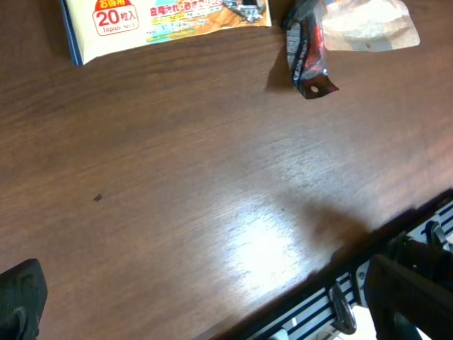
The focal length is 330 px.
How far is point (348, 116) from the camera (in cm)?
46.1
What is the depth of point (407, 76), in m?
0.508
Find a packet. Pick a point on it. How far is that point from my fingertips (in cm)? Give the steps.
Where the fingertips would meet: pixel (203, 275), depth ≈ 9.5 cm
Packet: pixel (124, 13), depth ≈ 29.3 cm
Ahead = object depth - fingertip depth = 29.3 - 9.5 = 19.8 cm
Right of the fingertips ≈ -7.3 cm
Down from the fingertips ≈ -16.6 cm
Total distance = √(ahead² + right² + down²) = √(19.8² + (-7.3)² + (-16.6)²) = 26.8 cm
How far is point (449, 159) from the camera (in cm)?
57.7
